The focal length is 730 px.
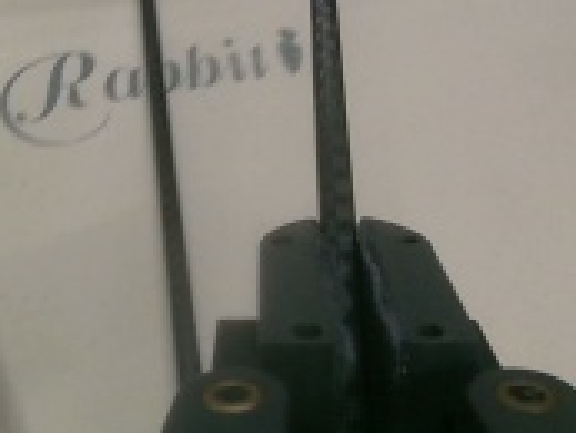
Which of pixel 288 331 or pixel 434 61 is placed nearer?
pixel 288 331

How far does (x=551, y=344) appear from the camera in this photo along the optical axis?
21.1 cm

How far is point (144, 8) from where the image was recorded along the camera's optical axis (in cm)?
22.9

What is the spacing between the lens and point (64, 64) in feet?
0.68

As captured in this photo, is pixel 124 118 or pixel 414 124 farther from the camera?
pixel 414 124

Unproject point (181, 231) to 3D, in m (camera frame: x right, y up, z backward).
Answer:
(-0.028, -0.004, -0.190)

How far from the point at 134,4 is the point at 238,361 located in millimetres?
179

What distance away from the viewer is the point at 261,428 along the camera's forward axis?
65 mm

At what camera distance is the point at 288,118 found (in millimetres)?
225

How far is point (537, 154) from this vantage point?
0.26 meters

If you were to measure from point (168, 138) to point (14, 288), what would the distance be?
0.203 feet

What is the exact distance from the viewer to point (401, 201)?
0.729 ft

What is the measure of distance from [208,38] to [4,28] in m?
0.06

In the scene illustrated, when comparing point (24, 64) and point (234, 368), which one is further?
point (24, 64)

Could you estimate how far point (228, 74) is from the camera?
0.23 metres

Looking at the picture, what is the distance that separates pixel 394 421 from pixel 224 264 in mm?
118

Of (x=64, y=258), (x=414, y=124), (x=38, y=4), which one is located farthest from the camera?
(x=414, y=124)

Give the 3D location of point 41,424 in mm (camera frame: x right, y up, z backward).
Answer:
(-53, -44, -151)

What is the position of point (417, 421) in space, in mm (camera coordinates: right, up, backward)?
(13, -21, -74)

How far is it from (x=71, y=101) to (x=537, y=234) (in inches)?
5.86

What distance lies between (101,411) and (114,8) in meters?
0.13

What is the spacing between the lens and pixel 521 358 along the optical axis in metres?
0.20

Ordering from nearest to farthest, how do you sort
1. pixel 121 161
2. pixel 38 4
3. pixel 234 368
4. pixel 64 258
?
1. pixel 234 368
2. pixel 64 258
3. pixel 121 161
4. pixel 38 4
